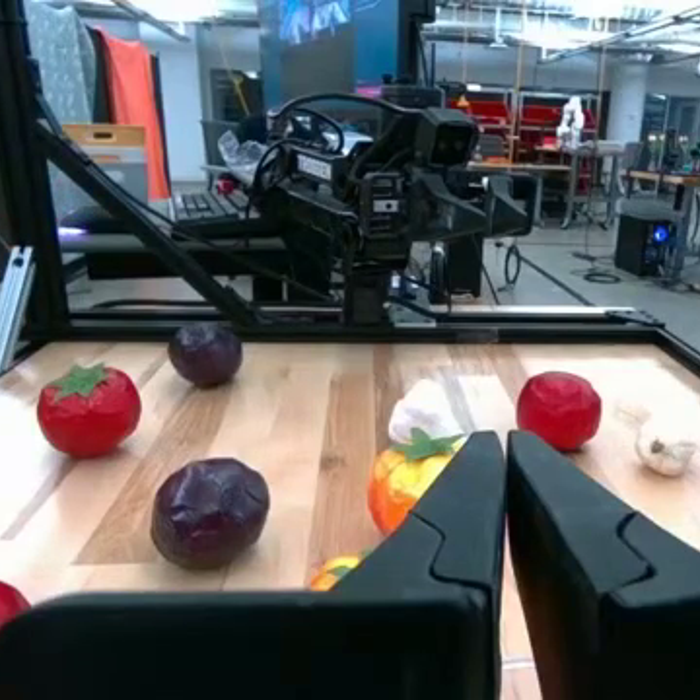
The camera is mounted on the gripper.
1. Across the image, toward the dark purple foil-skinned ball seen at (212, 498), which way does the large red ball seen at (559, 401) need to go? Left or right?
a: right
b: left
b
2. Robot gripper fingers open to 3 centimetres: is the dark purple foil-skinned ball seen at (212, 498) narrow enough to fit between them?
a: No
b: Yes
a
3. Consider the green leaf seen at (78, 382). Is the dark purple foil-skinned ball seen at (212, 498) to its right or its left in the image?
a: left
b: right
b
